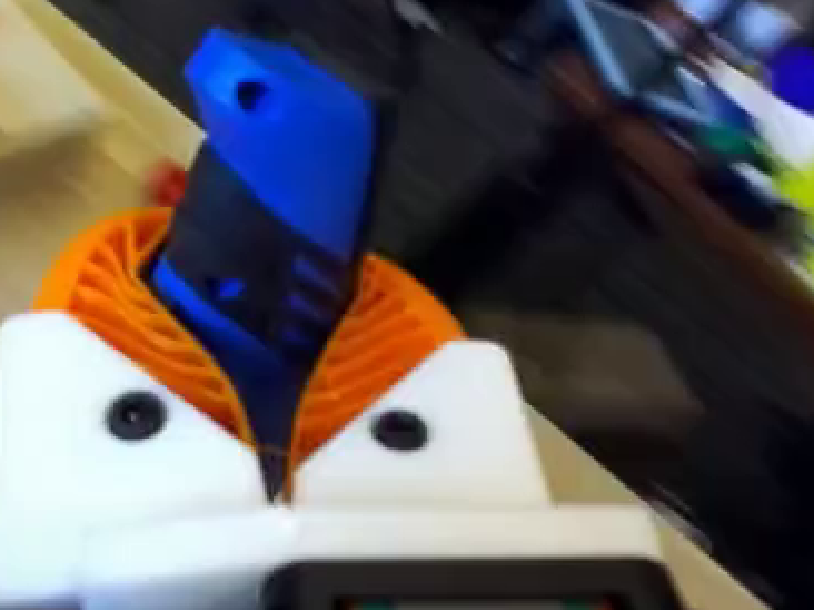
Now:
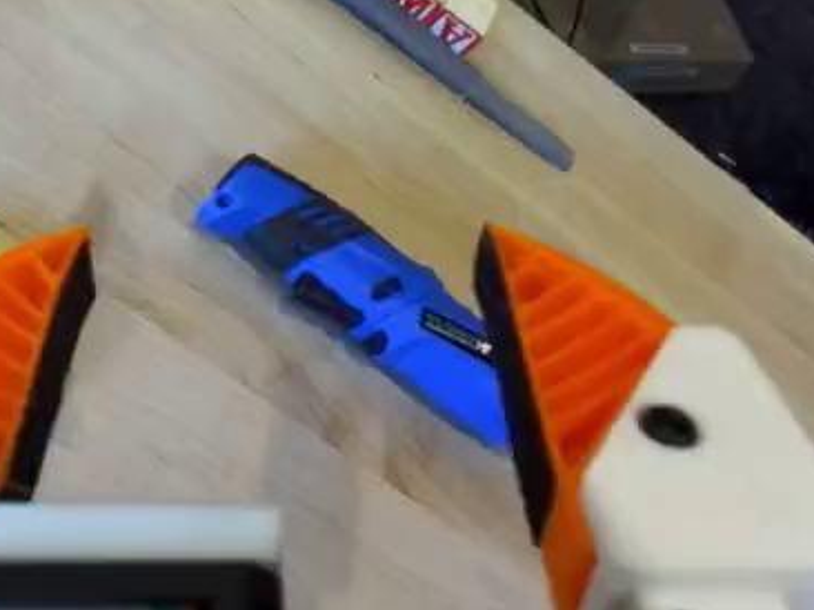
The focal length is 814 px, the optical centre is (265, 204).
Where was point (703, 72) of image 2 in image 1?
[651, 415]
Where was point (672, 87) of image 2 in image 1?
[622, 429]
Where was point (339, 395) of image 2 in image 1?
out of view
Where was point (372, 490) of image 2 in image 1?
out of view
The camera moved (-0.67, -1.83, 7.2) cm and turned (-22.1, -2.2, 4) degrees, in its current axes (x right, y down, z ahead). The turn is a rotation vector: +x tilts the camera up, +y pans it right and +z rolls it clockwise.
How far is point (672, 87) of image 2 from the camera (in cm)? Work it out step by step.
Match in image 1: (622, 429)
Lens distortion: small
Corrected for the turn = (622, 429) rotated by (22.1, 2.2, -4) degrees = (655, 84)
Parallax in x = 655 - 672 = -17 px
Pixels from centre = 655 - 265 = 390 px
Depth = (focal length × move right - pixels from centre × move ahead) / parallax = (814 × (-0.67) - 390 × 7.2) / (-17) = (-545.38 - 2808) / (-17) = -3353.38 / (-17) = 197.3 cm
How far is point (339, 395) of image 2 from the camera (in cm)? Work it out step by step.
Match in image 1: out of view, so can't triangulate
Estimated depth ≈ 38.4 cm
